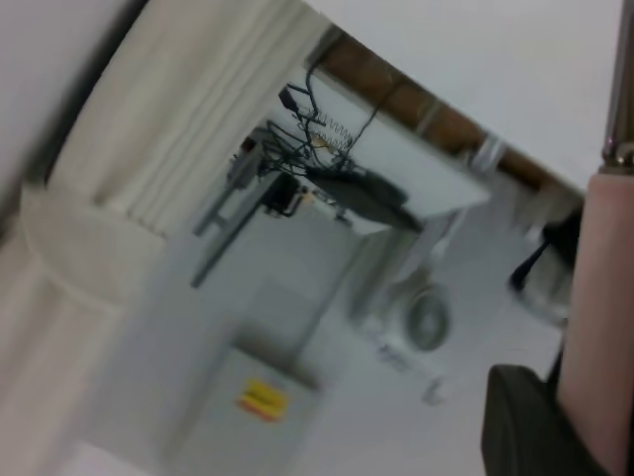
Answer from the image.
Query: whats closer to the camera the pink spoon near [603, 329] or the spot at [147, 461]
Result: The pink spoon near [603, 329].
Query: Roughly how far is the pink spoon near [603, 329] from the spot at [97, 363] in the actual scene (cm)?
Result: 83.5 centimetres.
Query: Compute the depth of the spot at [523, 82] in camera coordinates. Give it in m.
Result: 0.595 metres.
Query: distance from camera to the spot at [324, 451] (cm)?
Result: 286.9 centimetres.
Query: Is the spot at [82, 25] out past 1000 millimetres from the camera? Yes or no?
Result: No.
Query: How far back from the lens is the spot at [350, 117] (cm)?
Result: 127.7 centimetres.
